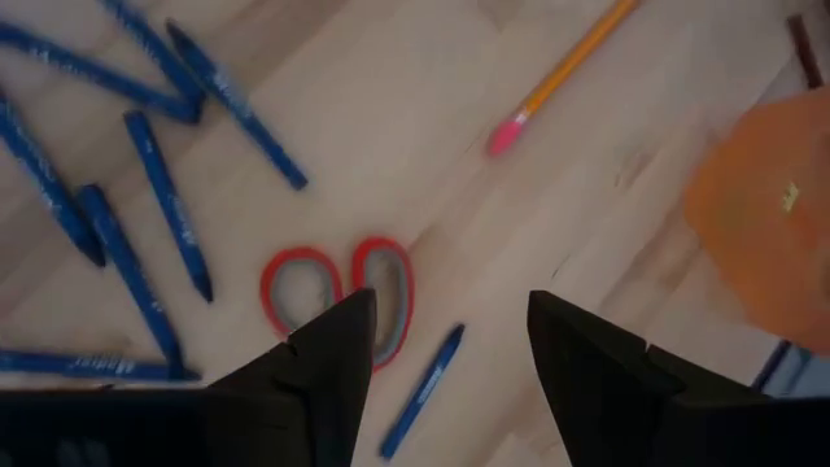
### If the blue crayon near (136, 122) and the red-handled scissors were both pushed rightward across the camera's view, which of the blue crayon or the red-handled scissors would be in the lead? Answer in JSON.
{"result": "the red-handled scissors"}

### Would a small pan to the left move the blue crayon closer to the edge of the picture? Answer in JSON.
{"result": "no"}

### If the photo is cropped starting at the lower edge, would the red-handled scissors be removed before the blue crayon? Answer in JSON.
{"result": "yes"}

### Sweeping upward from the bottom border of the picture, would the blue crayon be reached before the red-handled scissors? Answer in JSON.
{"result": "no"}

